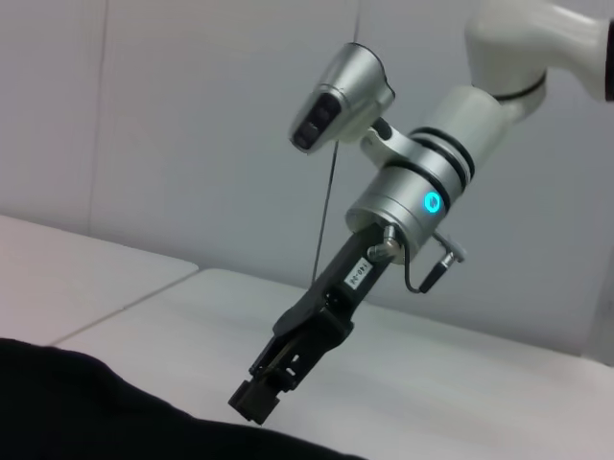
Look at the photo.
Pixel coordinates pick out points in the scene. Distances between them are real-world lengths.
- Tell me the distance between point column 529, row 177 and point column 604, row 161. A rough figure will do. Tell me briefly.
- Around 92 mm, point to point.
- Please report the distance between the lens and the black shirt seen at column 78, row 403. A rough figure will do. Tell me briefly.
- 462 mm.
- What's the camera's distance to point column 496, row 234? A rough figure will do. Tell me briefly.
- About 803 mm.
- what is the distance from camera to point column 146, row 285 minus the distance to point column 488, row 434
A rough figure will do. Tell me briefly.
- About 234 mm further away.
